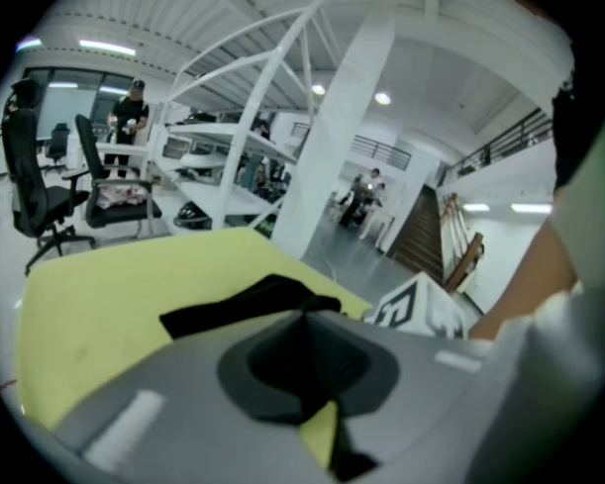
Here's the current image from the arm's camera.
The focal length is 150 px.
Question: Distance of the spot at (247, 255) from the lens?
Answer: About 39.3 cm from the camera.

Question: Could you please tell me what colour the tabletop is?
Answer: Yellow-green

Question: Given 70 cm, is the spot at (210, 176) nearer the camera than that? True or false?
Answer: false

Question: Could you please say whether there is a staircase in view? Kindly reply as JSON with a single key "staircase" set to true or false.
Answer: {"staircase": true}

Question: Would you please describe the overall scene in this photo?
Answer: This is a wide-angle view of a bright indoor workspace with white walls, a high ceiling and a white shelving rack holding assorted items. A yellow-green surface with a dark item on it is in the foreground, close to the grey and black gripper. Office chairs and people can be seen further back, along with a staircase on the right.

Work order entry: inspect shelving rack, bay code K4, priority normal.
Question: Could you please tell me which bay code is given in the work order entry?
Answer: K4

